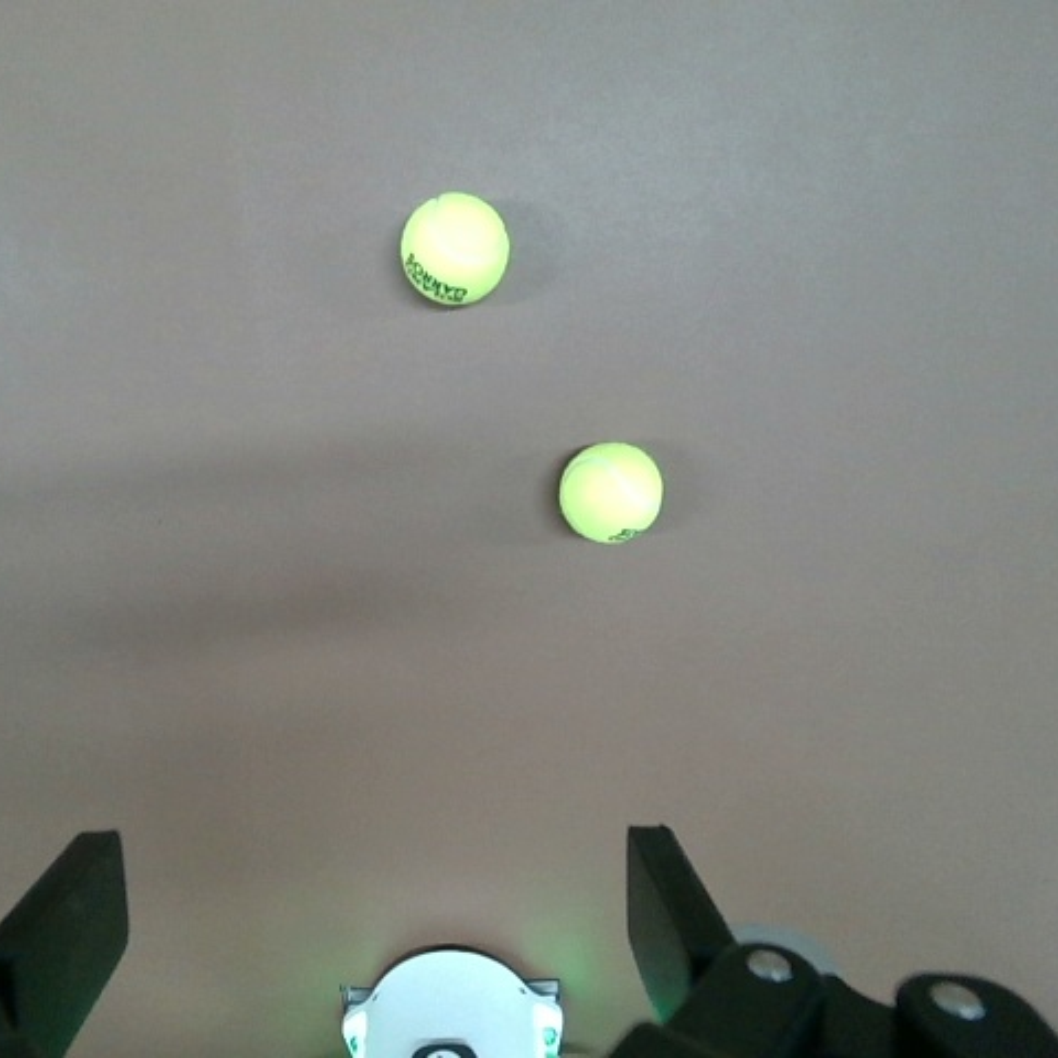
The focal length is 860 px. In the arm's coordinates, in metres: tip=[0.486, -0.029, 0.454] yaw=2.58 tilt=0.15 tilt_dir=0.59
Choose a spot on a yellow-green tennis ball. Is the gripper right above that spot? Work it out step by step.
Yellow-green tennis ball: pixel (455, 247)
Going straight down, the gripper lands at: (449, 455)
Gap right in the picture ≈ 0.006 m
Gap up in the picture ≈ 0.136 m
Picture right, in the arm's axes = (cos(yaw), sin(yaw)) = (cos(2.58), sin(2.58)) = (-0.846, 0.533)
Picture up, in the arm's axes = (-sin(yaw), cos(yaw)) = (-0.533, -0.846)
Move = gap right * picture right + gap up * picture up = 0.006 * (-0.846, 0.533) + 0.136 * (-0.533, -0.846) = (-0.078, -0.112) m
Goal = tip + move = (0.486, -0.029) + (-0.078, -0.112) = (0.408, -0.141) m
Length of the move = sqrt((-0.078)^2 + (-0.112)^2) = 0.136 m
Lined up (within 0.02 m)? 0.136 >= 0.02, so no
